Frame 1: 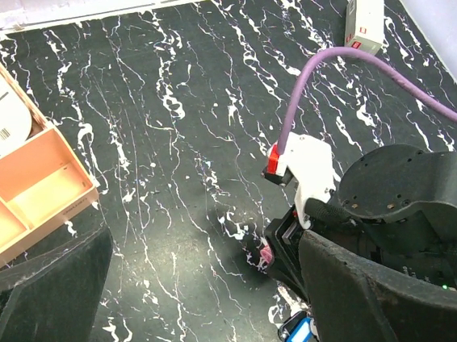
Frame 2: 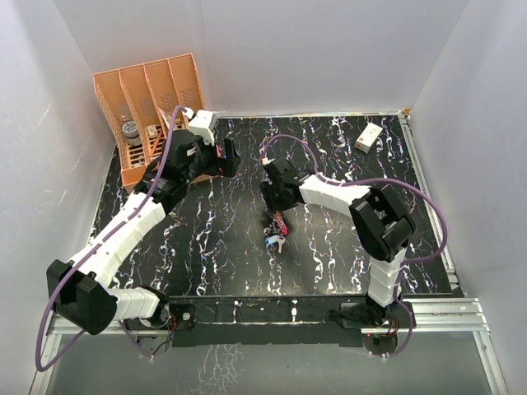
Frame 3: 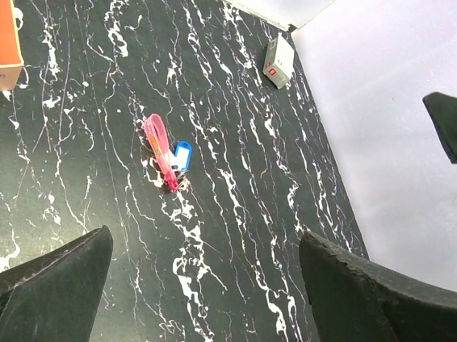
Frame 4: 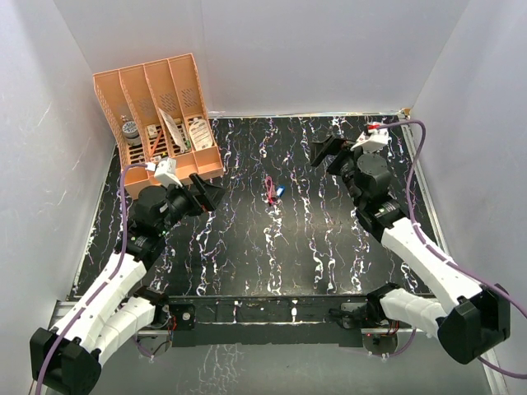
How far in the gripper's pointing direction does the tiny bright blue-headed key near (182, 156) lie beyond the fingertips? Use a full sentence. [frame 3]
Projected onto the approach axis, the distance from the fingertips to the tiny bright blue-headed key near (182, 156) comes to 0.246 m.

